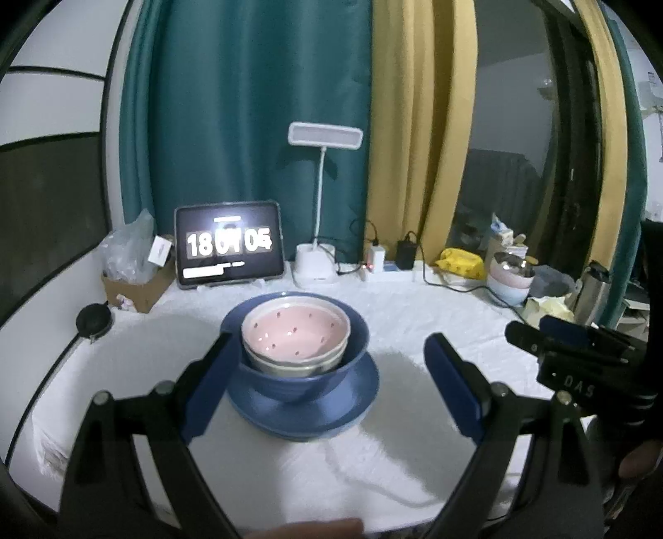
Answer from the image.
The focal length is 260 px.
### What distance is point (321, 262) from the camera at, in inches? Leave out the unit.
22.9

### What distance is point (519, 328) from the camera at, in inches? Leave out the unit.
5.9

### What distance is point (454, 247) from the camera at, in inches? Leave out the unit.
36.2

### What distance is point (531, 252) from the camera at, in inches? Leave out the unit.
44.7

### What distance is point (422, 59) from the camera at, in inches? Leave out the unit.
17.0

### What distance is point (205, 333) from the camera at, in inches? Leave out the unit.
15.1

